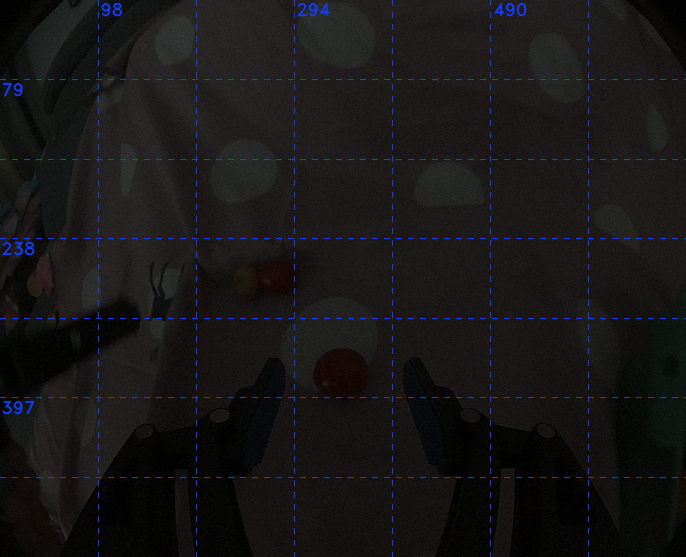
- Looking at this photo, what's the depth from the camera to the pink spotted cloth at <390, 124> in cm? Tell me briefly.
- Somewhere near 20.5 cm.
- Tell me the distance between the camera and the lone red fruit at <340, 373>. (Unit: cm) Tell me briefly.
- About 13.8 cm from the camera.
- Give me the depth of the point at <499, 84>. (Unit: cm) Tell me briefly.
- Roughly 15.4 cm.
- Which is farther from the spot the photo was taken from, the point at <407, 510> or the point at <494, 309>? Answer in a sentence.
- I think the point at <494, 309>.
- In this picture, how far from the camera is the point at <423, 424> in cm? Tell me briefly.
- Looks like 8.1 cm.
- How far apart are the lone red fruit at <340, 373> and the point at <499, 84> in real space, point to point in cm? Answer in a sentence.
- I'd say 25.0 cm.
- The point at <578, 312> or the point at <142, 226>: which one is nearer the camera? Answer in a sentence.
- The point at <578, 312> is the nearer one.
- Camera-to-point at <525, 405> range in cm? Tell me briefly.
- Depth: 11.4 cm.
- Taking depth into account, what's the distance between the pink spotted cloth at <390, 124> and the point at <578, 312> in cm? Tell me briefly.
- Around 20.1 cm.
